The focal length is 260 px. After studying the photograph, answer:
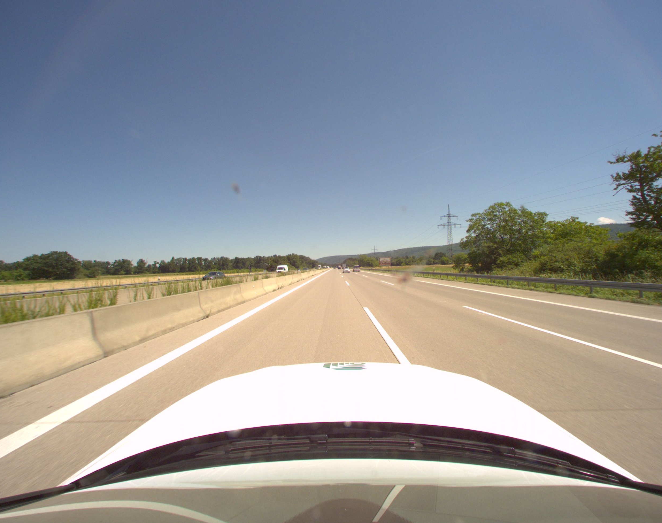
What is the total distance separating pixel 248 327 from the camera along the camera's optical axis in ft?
22.1

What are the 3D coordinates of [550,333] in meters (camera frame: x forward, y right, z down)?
(5.47, 4.82, 1.57)

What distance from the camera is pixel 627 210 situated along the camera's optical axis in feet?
59.2

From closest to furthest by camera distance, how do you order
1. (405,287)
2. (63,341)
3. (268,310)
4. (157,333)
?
1. (63,341)
2. (157,333)
3. (268,310)
4. (405,287)

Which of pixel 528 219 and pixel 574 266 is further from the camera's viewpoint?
pixel 528 219

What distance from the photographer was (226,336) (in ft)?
19.4

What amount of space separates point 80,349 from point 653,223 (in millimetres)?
30322

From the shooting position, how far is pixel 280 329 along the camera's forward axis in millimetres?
6443

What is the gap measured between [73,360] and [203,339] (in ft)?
6.45

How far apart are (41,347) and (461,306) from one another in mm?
10700

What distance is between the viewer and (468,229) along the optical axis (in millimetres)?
39045

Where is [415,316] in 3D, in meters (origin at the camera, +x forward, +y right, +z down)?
(7.72, 2.57, 1.65)

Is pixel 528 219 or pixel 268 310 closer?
pixel 268 310

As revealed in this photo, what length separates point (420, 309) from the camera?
900 centimetres

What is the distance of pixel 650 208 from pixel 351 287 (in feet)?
70.5

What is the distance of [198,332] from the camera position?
6325mm

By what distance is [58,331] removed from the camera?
4.15 m

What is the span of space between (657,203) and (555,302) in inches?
672

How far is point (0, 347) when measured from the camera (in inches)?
137

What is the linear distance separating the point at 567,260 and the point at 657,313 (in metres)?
18.7

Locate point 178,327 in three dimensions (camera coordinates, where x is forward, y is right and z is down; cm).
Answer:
(679, -389, 168)

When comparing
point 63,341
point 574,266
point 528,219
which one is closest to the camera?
point 63,341

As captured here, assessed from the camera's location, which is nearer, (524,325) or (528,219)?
(524,325)
